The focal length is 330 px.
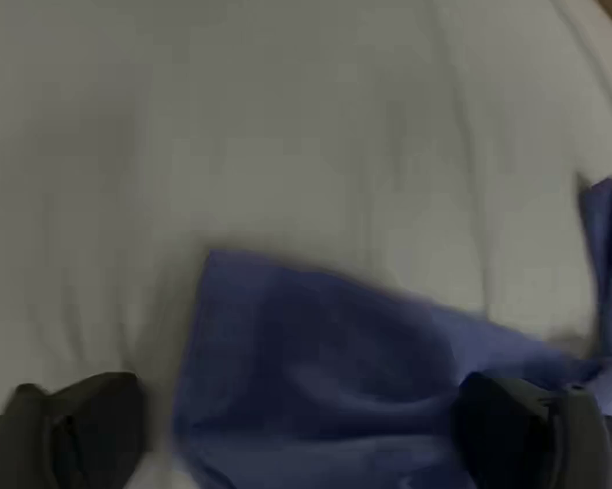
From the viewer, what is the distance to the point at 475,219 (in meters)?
0.122

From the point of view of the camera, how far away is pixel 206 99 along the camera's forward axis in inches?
4.50

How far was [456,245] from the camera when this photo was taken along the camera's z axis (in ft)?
0.381

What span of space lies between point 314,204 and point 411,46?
4.37 inches

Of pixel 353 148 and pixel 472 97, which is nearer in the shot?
pixel 353 148

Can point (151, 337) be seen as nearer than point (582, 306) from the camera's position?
Yes

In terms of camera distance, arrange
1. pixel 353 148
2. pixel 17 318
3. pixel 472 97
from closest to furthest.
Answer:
pixel 17 318 < pixel 353 148 < pixel 472 97

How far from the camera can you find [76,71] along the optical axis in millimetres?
108

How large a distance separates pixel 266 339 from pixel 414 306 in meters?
0.050

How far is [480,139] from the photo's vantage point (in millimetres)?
136

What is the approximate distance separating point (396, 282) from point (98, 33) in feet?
0.568

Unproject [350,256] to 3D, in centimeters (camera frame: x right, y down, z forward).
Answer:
(1.5, 0.4, 10.7)

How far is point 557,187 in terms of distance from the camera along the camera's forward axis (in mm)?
140

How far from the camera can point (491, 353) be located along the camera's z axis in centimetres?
10.8

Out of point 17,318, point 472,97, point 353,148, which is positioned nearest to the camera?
point 17,318

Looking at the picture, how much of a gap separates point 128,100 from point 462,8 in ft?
0.725

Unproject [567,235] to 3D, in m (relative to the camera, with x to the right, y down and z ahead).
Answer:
(0.133, -0.003, 0.133)

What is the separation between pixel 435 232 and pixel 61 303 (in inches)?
5.15

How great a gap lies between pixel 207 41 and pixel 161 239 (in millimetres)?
93

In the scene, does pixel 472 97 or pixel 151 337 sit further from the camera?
pixel 472 97

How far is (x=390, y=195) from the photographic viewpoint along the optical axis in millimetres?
117

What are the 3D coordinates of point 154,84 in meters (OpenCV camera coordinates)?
(-0.061, -0.064, 0.112)

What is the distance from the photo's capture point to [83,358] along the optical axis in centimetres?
8.1
